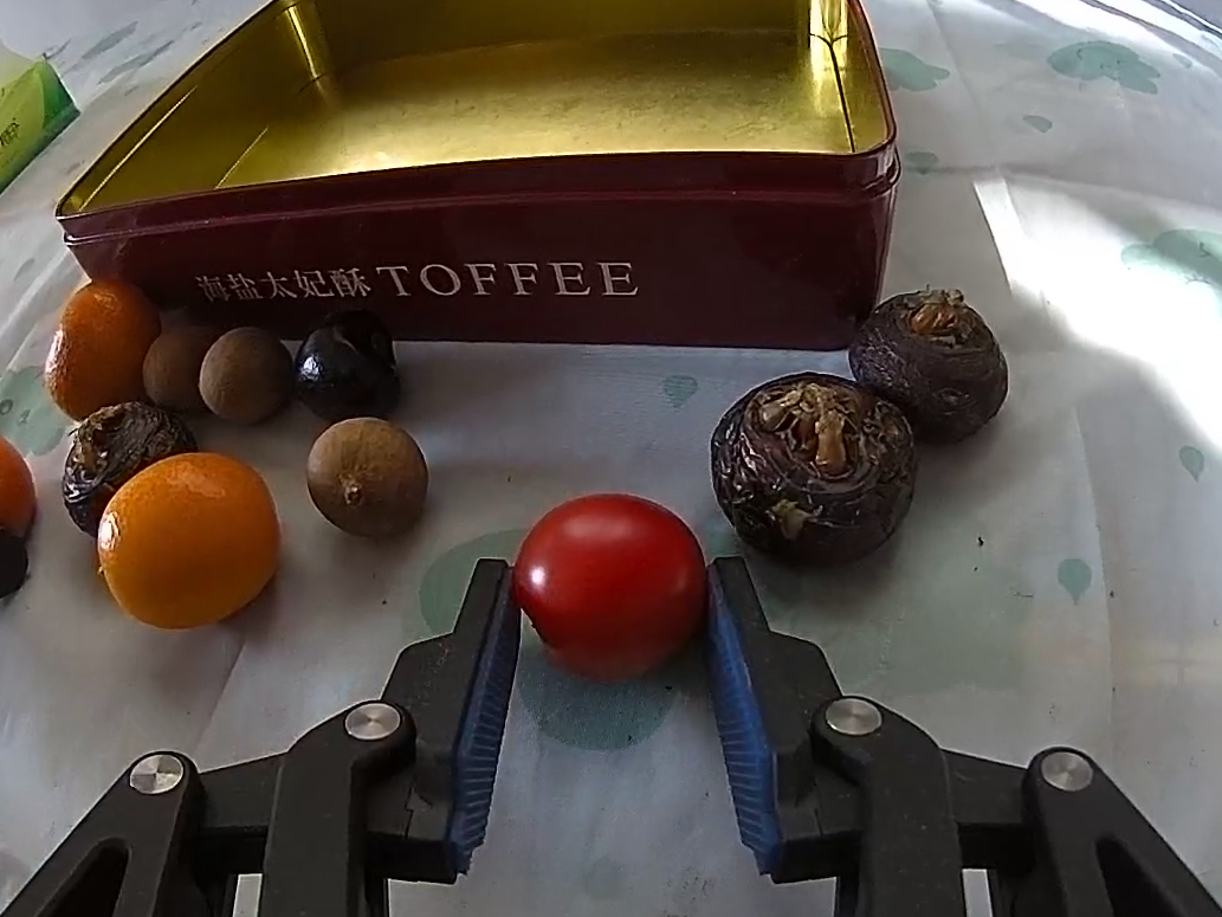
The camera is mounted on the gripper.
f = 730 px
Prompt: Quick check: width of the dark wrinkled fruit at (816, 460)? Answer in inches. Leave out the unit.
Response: 1.5

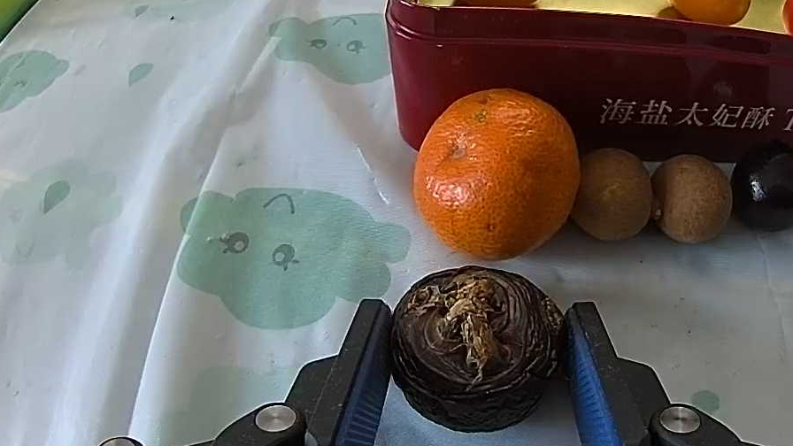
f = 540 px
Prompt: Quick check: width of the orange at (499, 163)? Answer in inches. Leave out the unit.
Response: 1.5

